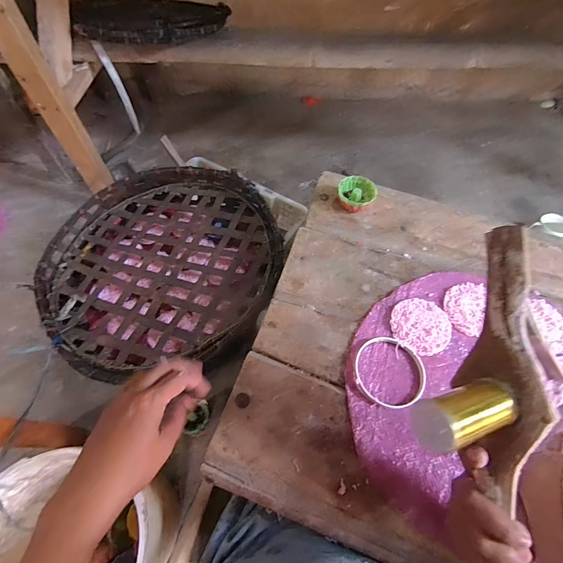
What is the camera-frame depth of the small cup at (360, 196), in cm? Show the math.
Opposite edges: (337, 193), (377, 193)
True size parallel to the image plane ≈ 6.8 cm
Apparent size = 377 − 337 = 40 px
Focal length ≈ 320 px
Distance = focal length × true size / apparent size = 320 × 6.8 / 40 = 54.4 cm
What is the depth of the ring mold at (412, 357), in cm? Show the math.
Opposite edges: (390, 337), (390, 409)
True size parallel to the image plane ≈ 9.2 cm
Apparent size = 409 − 337 = 72 px
Distance = focal length × true size / apparent size = 320 × 9.2 / 72 = 40.9 cm
